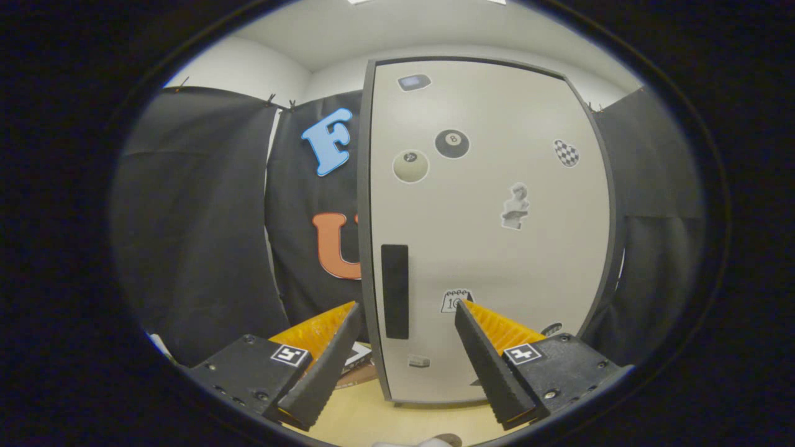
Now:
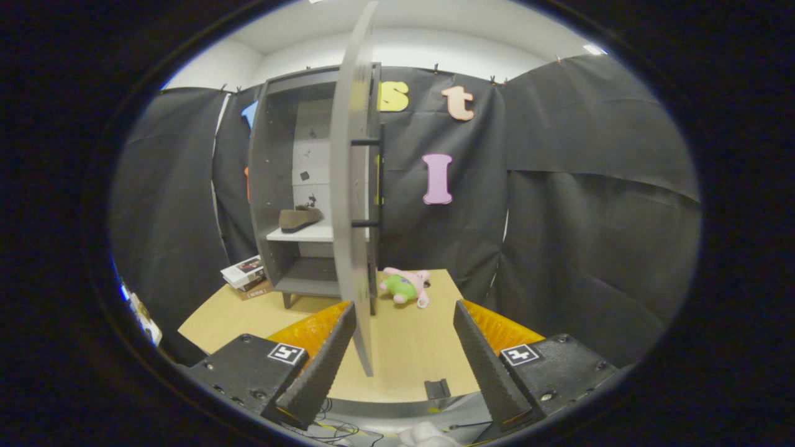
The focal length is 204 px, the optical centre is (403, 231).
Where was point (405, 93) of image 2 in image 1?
hidden
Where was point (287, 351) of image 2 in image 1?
on the gripper
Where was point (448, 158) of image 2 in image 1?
hidden
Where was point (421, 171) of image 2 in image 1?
hidden
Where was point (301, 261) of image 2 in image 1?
hidden
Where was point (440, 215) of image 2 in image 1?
hidden
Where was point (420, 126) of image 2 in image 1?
hidden
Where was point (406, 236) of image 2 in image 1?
hidden
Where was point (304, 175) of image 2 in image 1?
hidden
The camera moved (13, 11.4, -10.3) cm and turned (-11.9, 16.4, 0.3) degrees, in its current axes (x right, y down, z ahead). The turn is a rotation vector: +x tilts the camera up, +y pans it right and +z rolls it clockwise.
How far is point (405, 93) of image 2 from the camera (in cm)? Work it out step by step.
In image 1: hidden, so can't triangulate
Estimated depth ≈ 84.4 cm
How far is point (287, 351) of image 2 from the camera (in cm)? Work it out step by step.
In image 1: it moves with the camera, so can't triangulate
Estimated depth ≈ 6.7 cm
